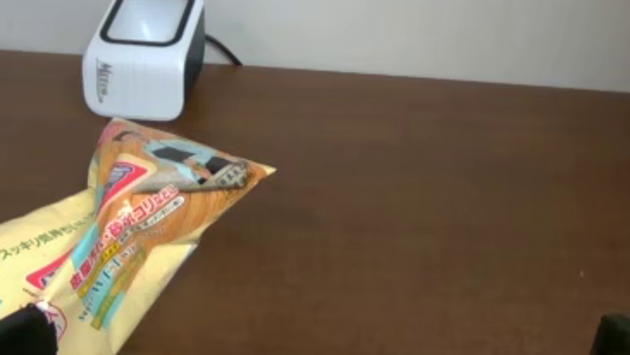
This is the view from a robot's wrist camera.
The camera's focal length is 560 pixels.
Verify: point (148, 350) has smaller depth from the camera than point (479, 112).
yes
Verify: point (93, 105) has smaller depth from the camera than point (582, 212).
no
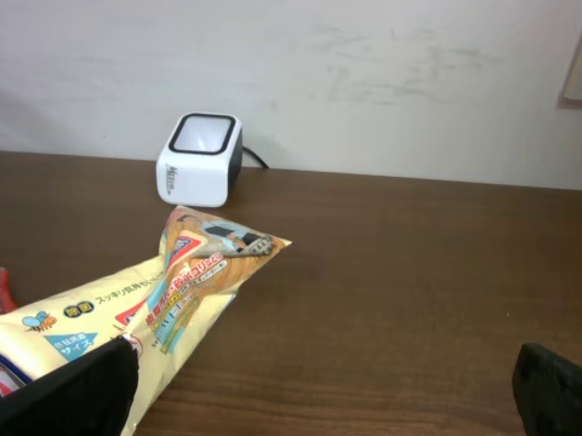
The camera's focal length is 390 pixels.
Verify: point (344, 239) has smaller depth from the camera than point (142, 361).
no
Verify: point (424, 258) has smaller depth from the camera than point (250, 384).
no
